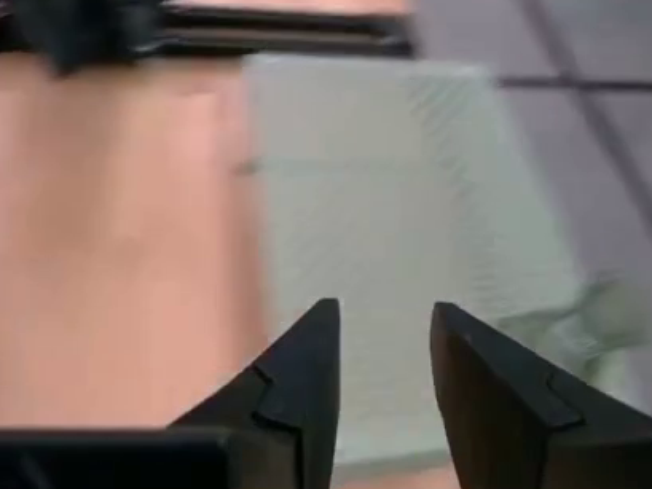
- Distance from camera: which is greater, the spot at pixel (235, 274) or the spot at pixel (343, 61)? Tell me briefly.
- the spot at pixel (343, 61)
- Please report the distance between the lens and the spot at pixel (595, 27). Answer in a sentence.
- The depth is 240.1 cm.
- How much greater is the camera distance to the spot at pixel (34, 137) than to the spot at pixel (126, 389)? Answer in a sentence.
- The spot at pixel (34, 137) is farther by 10.8 cm.
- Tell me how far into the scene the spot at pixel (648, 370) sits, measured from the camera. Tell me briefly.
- Approximately 146.9 cm.
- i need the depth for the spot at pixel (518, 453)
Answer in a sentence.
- It's roughly 6.5 cm from the lens.
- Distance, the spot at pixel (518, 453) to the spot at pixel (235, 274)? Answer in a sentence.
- It's about 41.6 cm.
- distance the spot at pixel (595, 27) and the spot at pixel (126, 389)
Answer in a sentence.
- I get 271.8 cm.
